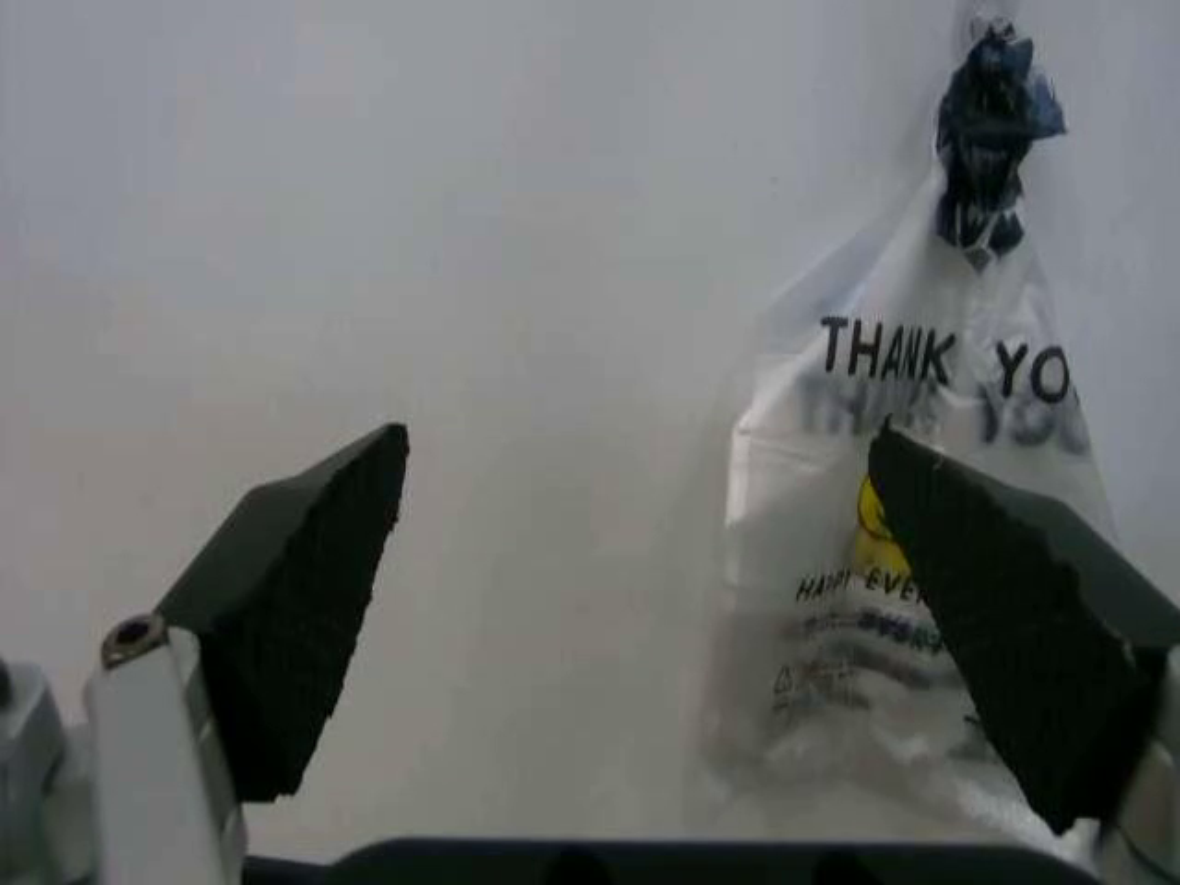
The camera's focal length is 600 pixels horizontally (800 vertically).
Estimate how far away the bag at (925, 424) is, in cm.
42.1
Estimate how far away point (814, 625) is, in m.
0.467
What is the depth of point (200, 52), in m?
0.413
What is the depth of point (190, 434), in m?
0.471
